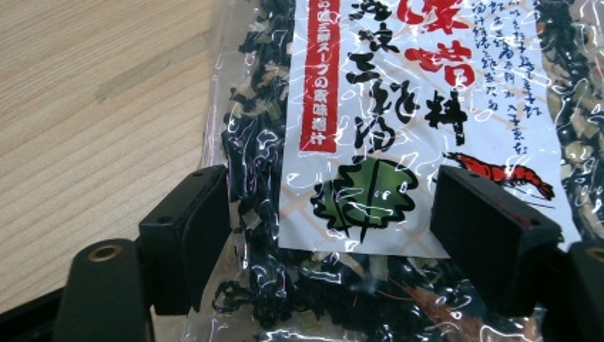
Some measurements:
how far is it pixel (x=120, y=60) to the bag at (x=399, y=143)
In cm, please. Close to 13.3cm.
From the camera's point of view, how much farther is the bag at (x=399, y=143) than pixel (x=549, y=242)? In cm, please. Just about 5.0cm.
How far from the camera would you say pixel (x=120, y=60) is? In cm, please. I'd say 14.5cm.
If I'm looking through this camera, how far away is pixel (x=175, y=97)? In cm, please. It's 13.9cm away.
Pixel (x=567, y=261) and pixel (x=331, y=99): which is further from the camera? Pixel (x=331, y=99) is farther.
Pixel (x=480, y=258) is how far from the camera? In cm, please. Somewhere near 7.5cm.
